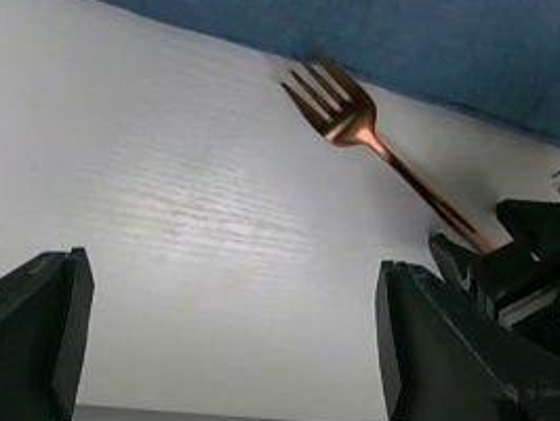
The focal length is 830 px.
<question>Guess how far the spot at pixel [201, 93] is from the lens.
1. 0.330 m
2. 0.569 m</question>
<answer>1</answer>
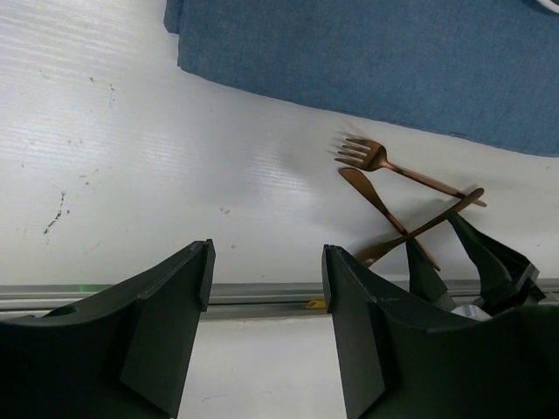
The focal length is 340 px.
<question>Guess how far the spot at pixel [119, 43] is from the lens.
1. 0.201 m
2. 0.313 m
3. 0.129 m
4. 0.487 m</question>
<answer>1</answer>
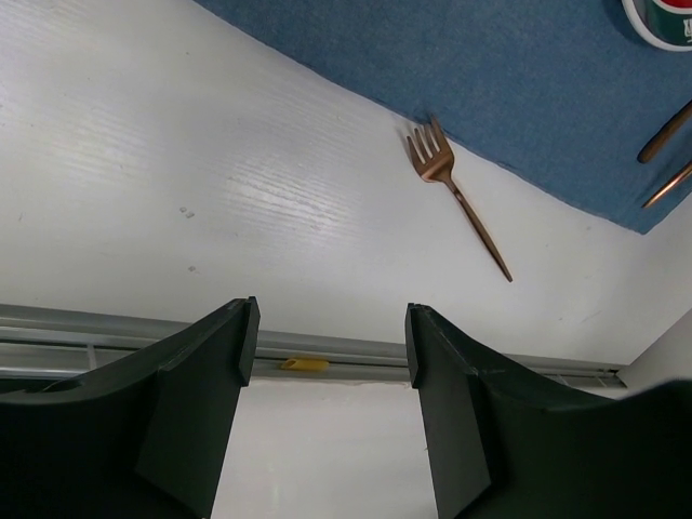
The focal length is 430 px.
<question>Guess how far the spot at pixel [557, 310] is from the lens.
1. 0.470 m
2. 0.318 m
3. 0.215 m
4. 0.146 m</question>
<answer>1</answer>
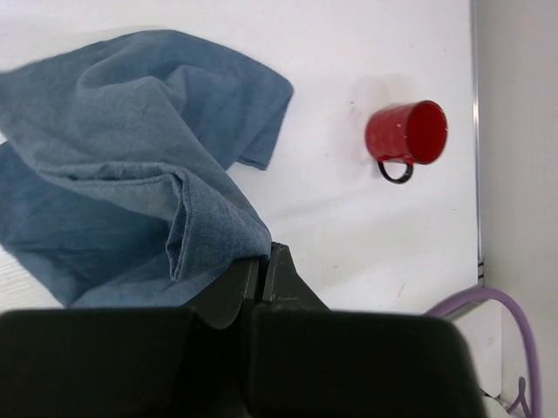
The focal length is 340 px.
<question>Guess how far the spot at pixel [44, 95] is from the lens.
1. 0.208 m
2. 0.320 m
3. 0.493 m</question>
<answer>2</answer>
